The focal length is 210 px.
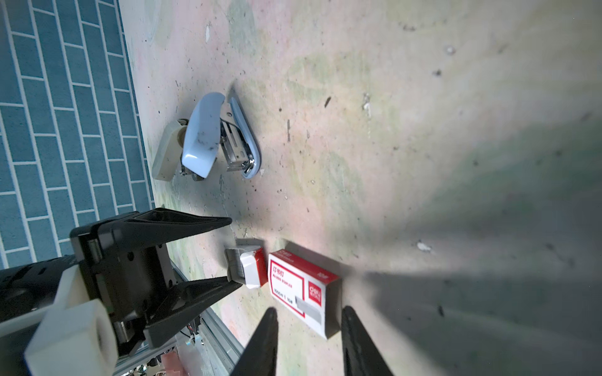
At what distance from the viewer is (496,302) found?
66 millimetres

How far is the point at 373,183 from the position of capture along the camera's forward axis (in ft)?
0.300

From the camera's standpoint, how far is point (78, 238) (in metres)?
0.134

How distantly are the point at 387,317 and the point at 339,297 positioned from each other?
2.6 centimetres

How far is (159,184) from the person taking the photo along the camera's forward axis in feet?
1.717

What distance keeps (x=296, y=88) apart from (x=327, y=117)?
1.13 inches

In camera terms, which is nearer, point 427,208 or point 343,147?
point 427,208

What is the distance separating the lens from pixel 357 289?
0.107 meters

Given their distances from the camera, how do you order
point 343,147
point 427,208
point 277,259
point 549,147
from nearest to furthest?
point 549,147, point 427,208, point 343,147, point 277,259

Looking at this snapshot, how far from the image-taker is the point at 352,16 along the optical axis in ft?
0.287

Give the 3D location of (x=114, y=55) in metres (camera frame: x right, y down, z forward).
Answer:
(-0.549, -0.379, 0.608)

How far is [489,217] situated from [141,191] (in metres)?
0.815

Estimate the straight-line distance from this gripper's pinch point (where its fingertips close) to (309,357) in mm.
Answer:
77

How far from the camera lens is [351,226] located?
104mm

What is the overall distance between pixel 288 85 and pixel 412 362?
5.56 inches

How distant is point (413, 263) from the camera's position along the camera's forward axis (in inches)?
3.30

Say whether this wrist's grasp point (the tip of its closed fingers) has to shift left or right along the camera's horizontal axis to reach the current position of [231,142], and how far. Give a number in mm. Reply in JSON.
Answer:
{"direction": "left", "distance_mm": 52}

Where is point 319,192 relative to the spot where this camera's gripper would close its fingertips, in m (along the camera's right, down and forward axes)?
(0.009, -0.052, 0.022)

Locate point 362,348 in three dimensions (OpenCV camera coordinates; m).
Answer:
(0.019, 0.047, 0.069)

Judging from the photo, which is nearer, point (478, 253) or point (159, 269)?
point (478, 253)

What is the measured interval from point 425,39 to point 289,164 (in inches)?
3.33

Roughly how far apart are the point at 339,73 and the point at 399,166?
0.049m

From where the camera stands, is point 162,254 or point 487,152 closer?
point 487,152

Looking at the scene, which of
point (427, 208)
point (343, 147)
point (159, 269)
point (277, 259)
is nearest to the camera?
point (427, 208)

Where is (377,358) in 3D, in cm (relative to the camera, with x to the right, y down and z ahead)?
(2.2, 4.7, 6.6)

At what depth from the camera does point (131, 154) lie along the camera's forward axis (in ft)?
2.086

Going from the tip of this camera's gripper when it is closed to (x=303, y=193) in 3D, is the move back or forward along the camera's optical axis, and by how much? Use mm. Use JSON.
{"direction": "forward", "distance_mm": 32}
